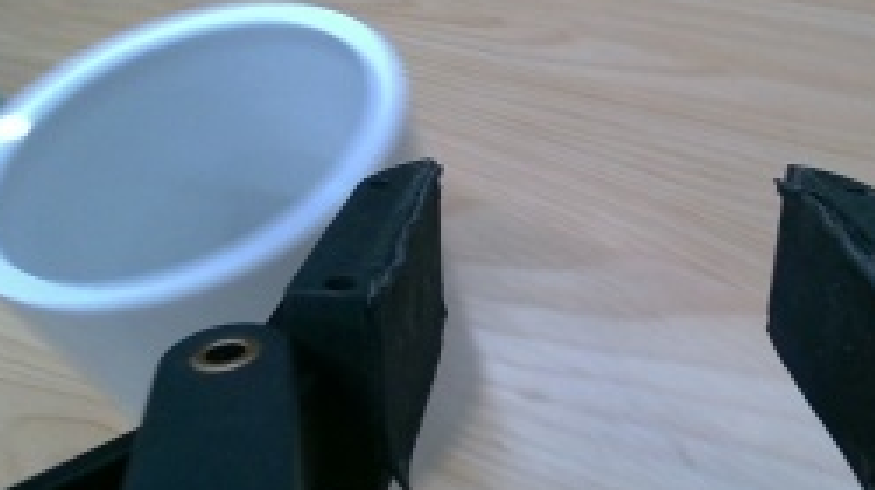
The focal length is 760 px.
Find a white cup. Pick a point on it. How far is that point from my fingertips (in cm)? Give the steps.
Where the fingertips would meet: pixel (608, 243), depth ≈ 11.2 cm
White cup: pixel (155, 180), depth ≈ 18.2 cm
Ahead = object depth − fingertip depth = 18.2 − 11.2 = 7.0 cm
Right of the fingertips ≈ -10.3 cm
Down from the fingertips ≈ -1.1 cm
Straight-line distance = √(ahead² + right² + down²) = √(7.0² + (-10.3)² + (-1.1)²) = 12.5 cm
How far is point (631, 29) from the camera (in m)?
0.315
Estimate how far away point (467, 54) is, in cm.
31.6
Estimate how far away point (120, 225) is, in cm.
17.6
